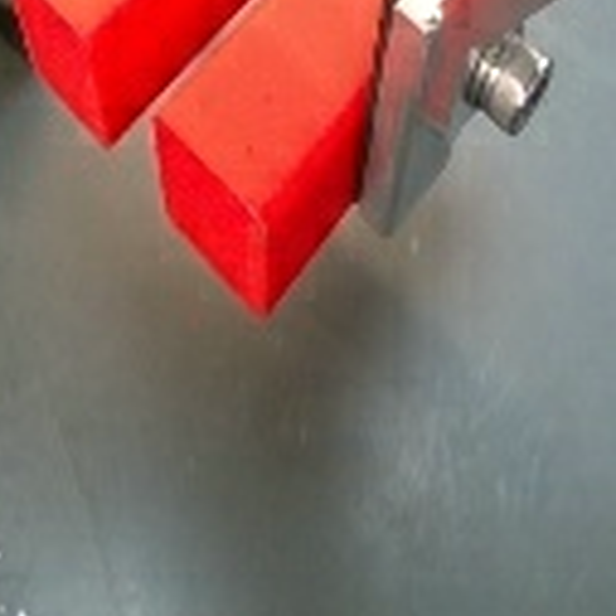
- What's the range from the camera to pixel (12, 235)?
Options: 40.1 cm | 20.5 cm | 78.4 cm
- 20.5 cm
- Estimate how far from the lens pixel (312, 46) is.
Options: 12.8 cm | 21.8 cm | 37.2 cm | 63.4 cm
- 12.8 cm
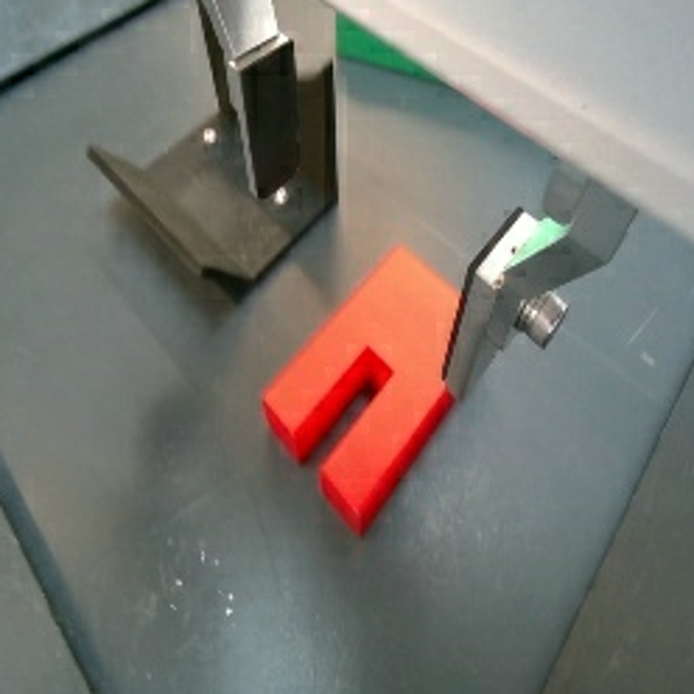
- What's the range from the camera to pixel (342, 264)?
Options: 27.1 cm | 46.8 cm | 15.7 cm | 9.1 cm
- 27.1 cm
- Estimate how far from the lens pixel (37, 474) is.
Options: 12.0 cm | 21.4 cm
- 21.4 cm
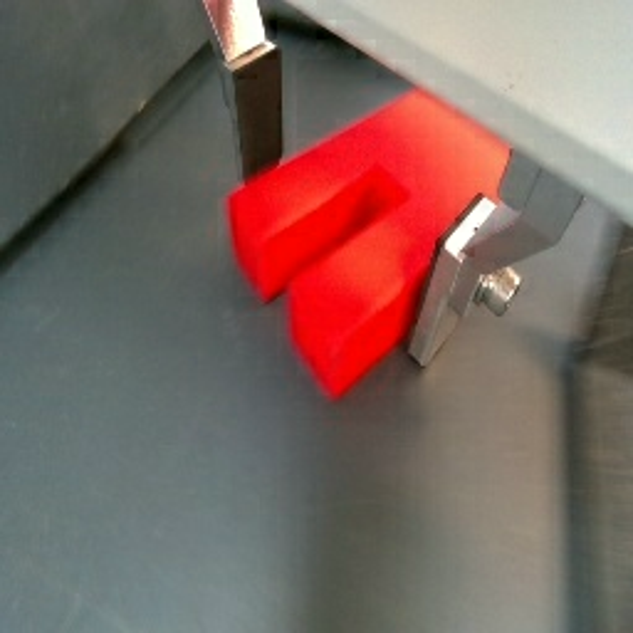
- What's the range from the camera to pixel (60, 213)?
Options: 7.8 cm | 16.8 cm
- 16.8 cm
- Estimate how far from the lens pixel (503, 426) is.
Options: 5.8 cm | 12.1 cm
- 12.1 cm
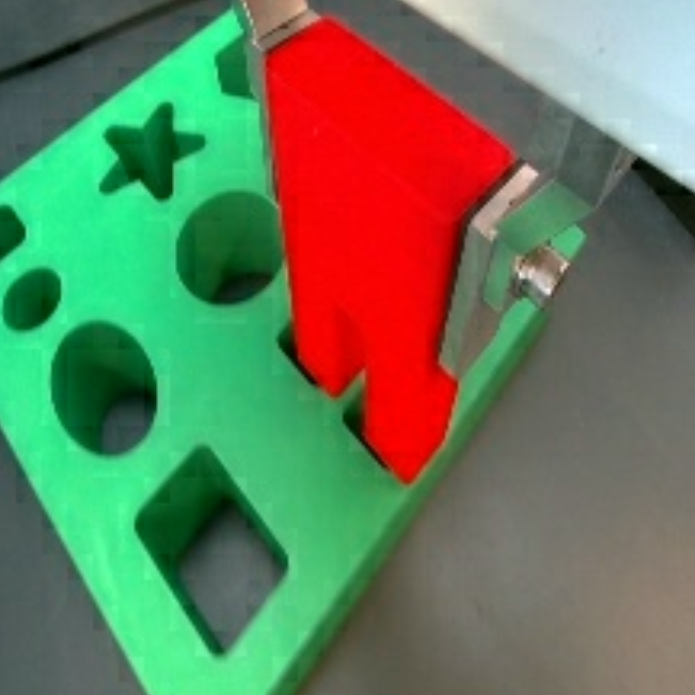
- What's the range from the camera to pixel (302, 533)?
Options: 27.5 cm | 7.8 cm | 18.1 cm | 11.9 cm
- 18.1 cm
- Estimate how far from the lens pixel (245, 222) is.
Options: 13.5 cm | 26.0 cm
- 26.0 cm
